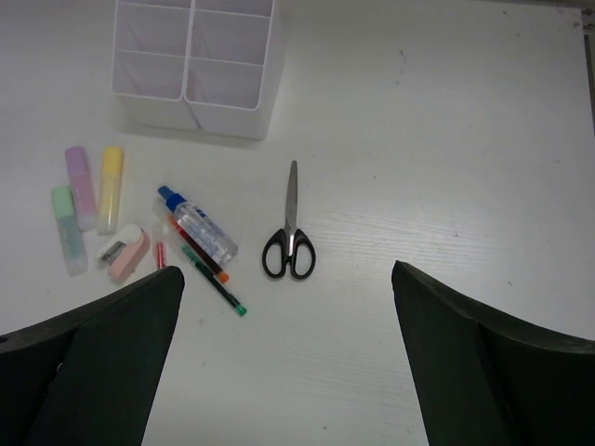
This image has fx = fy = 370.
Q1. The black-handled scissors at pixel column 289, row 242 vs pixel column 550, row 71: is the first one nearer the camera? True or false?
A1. True.

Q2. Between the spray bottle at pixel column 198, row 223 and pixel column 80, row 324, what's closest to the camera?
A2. Pixel column 80, row 324.

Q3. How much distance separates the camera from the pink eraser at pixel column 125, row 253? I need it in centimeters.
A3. 43.3 centimeters.

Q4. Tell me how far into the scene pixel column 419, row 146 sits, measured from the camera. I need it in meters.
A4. 0.490 meters.

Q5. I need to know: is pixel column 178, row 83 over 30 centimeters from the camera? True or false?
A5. True.

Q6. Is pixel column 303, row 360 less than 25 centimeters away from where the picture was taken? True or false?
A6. False.

